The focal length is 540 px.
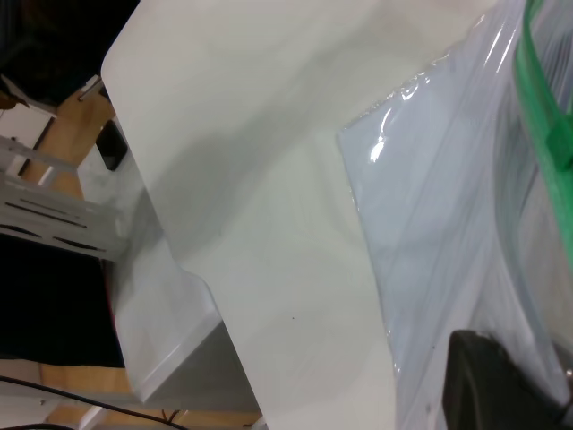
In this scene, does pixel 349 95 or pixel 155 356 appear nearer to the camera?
pixel 349 95

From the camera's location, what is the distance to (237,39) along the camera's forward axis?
548mm

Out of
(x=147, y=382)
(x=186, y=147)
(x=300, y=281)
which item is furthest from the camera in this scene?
(x=147, y=382)

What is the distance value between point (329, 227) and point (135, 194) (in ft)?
2.779

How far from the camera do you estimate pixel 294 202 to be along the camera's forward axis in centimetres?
43.0

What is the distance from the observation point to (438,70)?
1.202 feet

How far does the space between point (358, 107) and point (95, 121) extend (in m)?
2.356

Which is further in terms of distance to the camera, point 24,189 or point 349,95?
point 24,189

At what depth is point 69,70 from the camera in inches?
71.39

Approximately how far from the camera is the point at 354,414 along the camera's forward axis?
34.2cm

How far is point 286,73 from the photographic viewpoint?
481mm

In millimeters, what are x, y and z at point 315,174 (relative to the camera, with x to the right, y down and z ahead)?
(26, -36, 423)

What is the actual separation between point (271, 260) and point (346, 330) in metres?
0.093

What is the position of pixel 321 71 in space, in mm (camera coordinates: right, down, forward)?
(33, -123, 451)

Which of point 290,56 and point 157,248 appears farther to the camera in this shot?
point 157,248

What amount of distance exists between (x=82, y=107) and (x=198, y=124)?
7.775 ft

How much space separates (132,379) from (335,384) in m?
0.724

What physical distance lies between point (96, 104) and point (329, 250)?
2.448 m

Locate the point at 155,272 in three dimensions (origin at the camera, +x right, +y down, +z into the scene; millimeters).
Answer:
(-240, 100, 1035)

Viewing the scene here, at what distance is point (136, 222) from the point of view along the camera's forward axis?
1.134m

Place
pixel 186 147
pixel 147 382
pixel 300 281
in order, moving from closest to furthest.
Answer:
pixel 300 281
pixel 186 147
pixel 147 382

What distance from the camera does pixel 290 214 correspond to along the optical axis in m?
0.429

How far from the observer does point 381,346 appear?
1.124 feet
